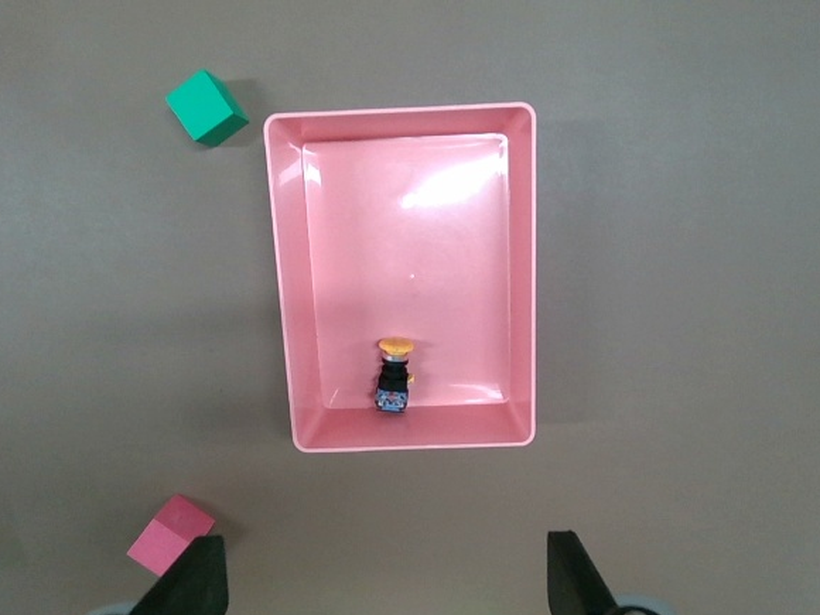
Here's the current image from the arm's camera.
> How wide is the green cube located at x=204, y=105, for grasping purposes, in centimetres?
Just about 5.5 cm.
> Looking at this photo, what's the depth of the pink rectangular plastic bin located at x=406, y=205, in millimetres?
I'd estimate 589 mm.
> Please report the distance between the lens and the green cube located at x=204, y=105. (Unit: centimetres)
Close to 52.2 cm.
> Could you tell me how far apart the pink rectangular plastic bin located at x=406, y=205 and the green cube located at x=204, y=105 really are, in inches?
approx 8.6 in
